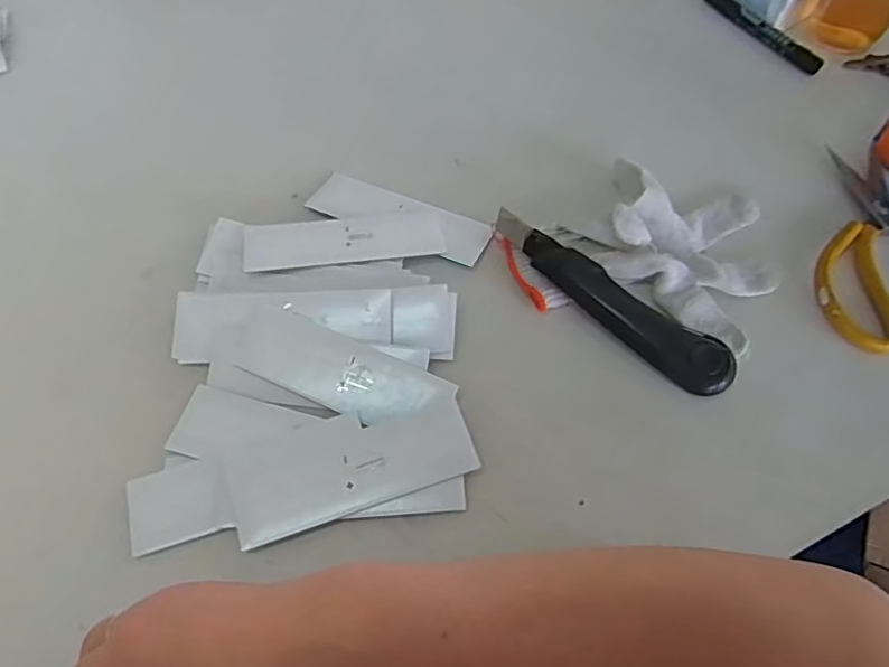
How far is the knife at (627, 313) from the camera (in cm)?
41.2
